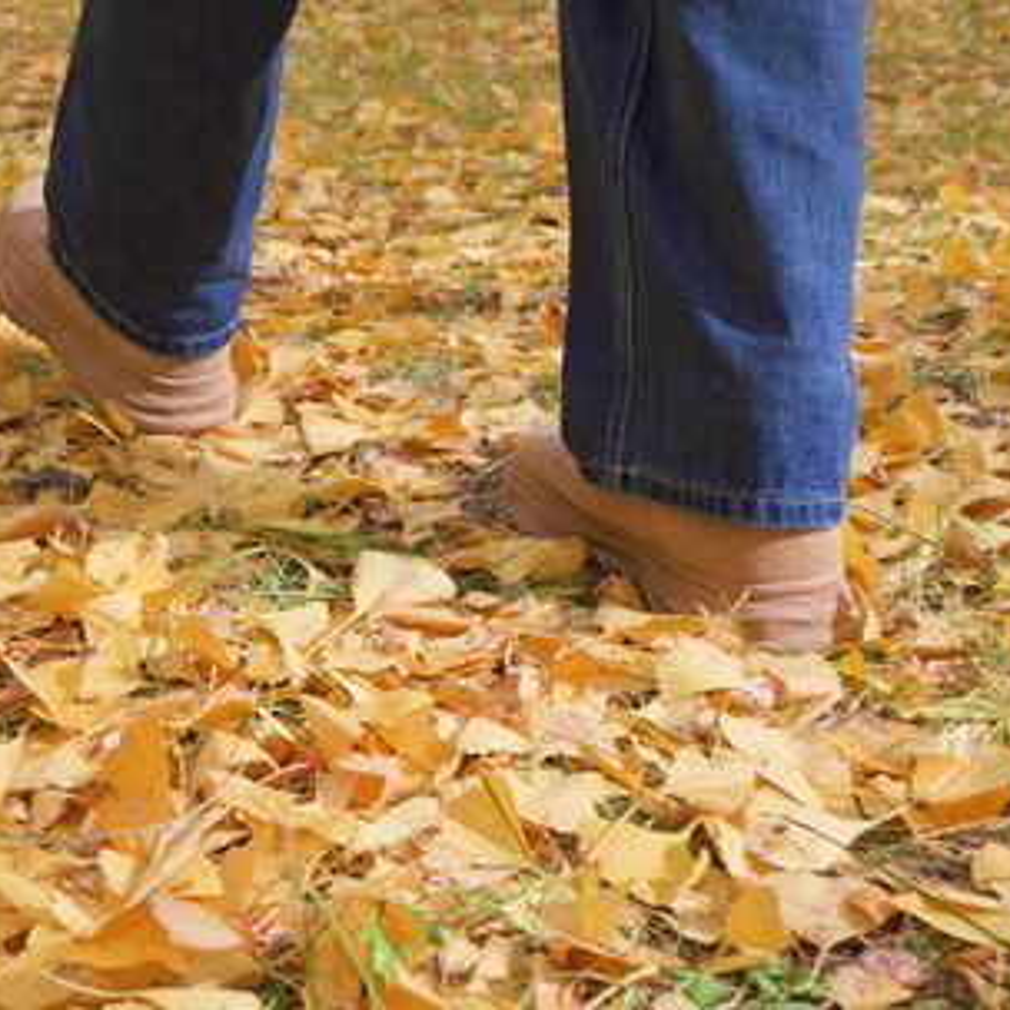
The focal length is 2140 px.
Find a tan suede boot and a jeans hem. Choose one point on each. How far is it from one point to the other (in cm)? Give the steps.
Tan suede boot: pixel (686, 549), depth ≈ 147.4 cm
Jeans hem: pixel (722, 500), depth ≈ 143.7 cm
Offset in the image plane ≈ 3.9 cm
Depth offset = 147.4 - 143.7 = 3.7 cm
Distance = sqrt(offset in the image plane^2 + depth offset^2) = sqrt(3.9^2 + 3.7^2) = 5.4 cm
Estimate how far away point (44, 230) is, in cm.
175.1
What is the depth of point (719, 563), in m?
1.459
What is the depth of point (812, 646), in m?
1.454
